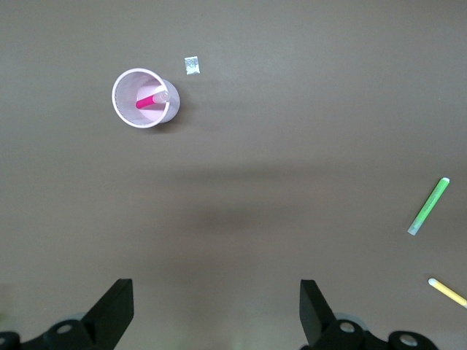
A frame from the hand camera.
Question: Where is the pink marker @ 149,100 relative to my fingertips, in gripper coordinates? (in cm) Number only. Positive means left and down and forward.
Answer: (14, -17, 34)

